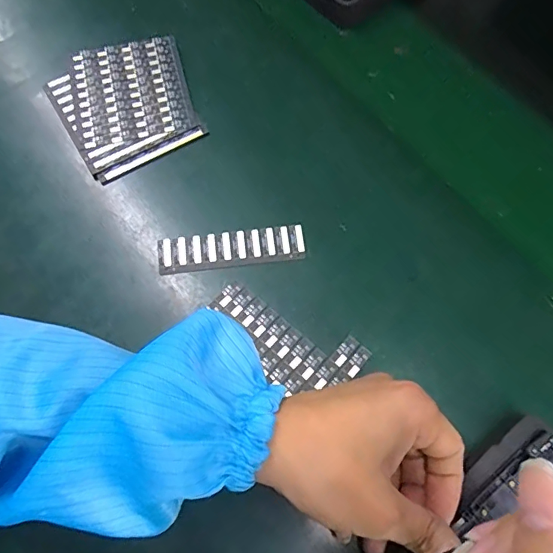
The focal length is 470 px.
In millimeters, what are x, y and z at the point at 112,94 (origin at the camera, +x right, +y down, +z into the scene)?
(-132, -146, 375)

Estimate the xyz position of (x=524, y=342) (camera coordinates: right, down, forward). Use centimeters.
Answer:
(16.0, 4.3, 30.1)

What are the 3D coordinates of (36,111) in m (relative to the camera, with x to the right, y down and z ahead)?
(-0.192, -0.132, 0.373)

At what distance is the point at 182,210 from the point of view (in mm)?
336

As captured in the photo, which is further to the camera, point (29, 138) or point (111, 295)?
point (29, 138)

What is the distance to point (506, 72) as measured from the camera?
1.006m

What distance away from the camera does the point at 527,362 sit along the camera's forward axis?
11.57 inches

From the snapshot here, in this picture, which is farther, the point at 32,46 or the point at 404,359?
the point at 32,46

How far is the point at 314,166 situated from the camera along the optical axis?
354 mm

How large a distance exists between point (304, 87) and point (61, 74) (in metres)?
0.201

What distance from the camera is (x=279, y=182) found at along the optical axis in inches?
13.53

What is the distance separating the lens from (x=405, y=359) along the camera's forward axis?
29.7cm

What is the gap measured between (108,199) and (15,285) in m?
0.086

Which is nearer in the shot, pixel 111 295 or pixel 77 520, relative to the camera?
pixel 77 520

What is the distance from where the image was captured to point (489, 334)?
0.304 m

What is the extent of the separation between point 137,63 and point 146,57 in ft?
0.034

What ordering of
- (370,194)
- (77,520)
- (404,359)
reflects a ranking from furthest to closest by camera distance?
(370,194)
(404,359)
(77,520)

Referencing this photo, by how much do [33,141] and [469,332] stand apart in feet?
1.137

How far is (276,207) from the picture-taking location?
1.097ft

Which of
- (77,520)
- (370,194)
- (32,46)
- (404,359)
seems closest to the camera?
(77,520)

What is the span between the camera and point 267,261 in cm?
32.3

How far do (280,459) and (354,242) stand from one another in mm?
171

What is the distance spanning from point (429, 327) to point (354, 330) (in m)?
0.050
